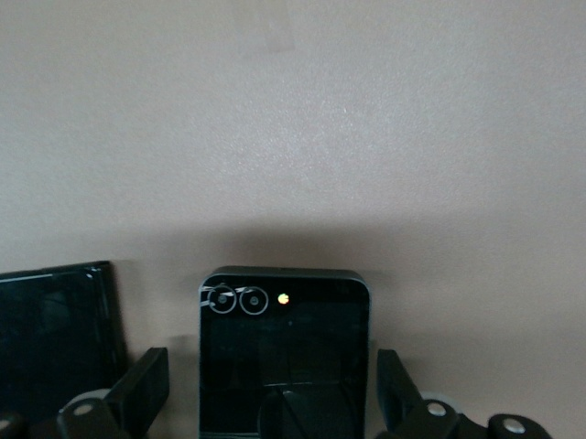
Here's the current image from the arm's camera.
**Find the real distance, not the image one, between the surface at (225, 336) and the folded black phone at (285, 352).**
2.5 cm

**camera to the surface at (247, 254) distance pls**
16.0 cm

**What's the depth of the surface at (263, 379) in this frame?**
14.5 cm

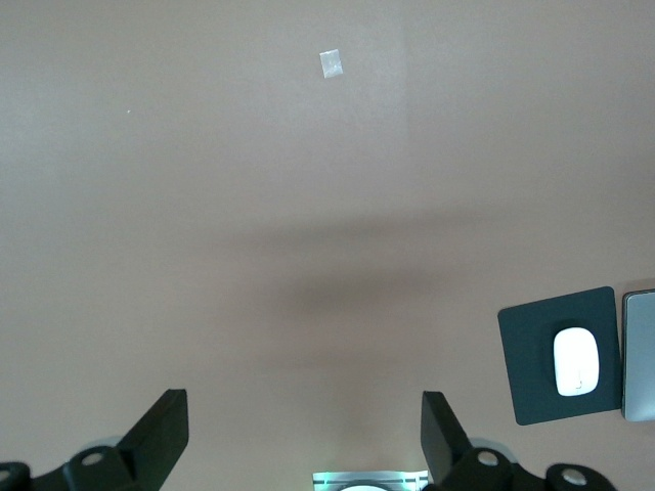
**Find the real distance, not the image one, between the white mouse at (575, 361) and the surface at (176, 367).**
60.8 cm

**camera to the white mouse at (575, 361) distance pls**
56.8 cm

**What's the depth of the surface at (151, 105) in this frame?**
52.9 cm

